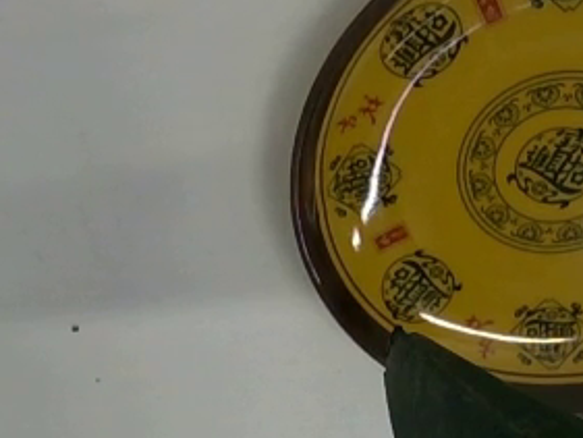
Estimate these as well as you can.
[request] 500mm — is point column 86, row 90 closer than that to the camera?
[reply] Yes
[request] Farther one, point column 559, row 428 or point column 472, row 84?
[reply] Point column 472, row 84
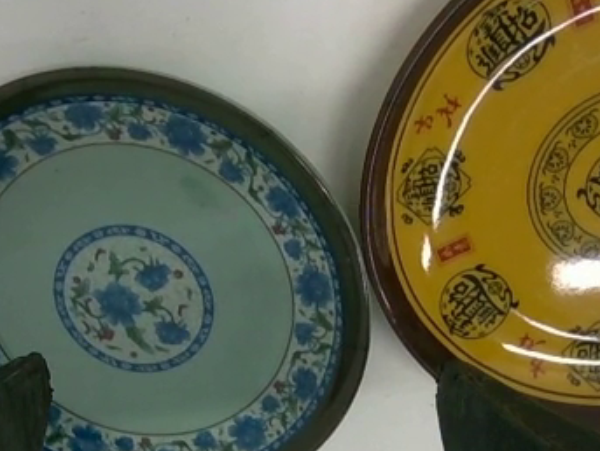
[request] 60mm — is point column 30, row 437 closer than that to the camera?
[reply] No
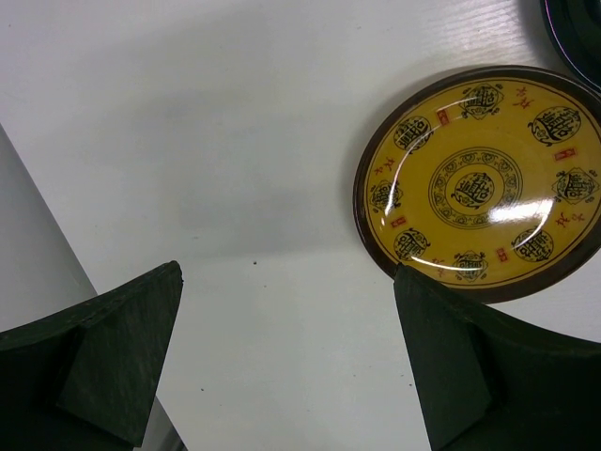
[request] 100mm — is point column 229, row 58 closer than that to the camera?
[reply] No
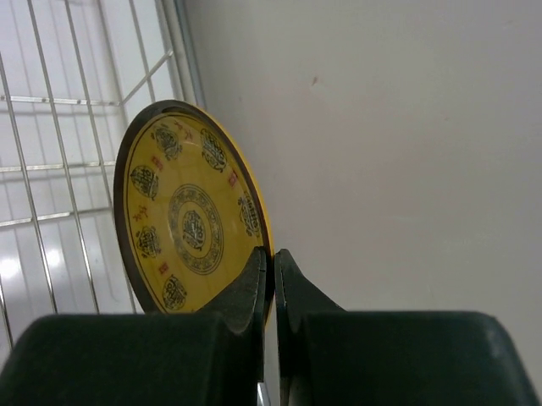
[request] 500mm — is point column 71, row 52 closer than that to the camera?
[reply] Yes
